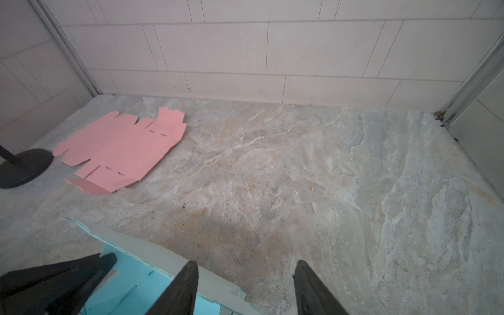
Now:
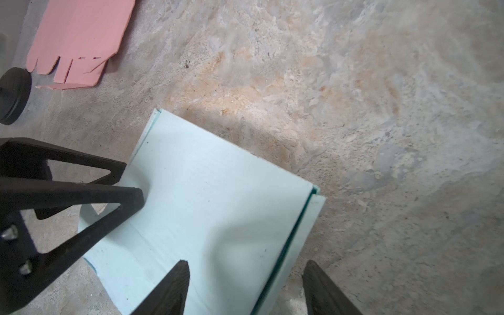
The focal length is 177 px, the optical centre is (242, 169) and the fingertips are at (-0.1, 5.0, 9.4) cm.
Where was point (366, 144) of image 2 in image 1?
[267, 290]
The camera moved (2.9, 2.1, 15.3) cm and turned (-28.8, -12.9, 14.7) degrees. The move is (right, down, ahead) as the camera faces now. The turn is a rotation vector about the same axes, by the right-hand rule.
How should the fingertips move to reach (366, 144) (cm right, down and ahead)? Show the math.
In image 1: (267, 290)
Lens distortion: small
Corrected for the turn = (267, 290) rotated by (28.8, 12.9, -14.7) degrees = (319, 177)
Shift in x = 319 - 366 = -47 px
Pixels from centre = 319 - 242 = 77 px
Depth = (focal length * move right - pixels from centre * move ahead) / shift = (177 * 2.9 - 77 * 15.3) / (-47) = (513.3 - 1178.1) / (-47) = -664.8 / (-47) = 14.1 cm
Right of the camera = (x - centre x) * depth / focal length = (366 - 242) * 14.1 / 177 = 9.9 cm
Down from the camera = (y - centre y) * depth / focal length = (144 - 169) * 14.1 / 177 = -2.0 cm
From the fingertips = (right, down, depth) - fingertips = (9.9, -2.0, 14.1) - (-0.1, 5.0, 9.4) = (10.0, -7.0, 4.7) cm
Between the fingers? no
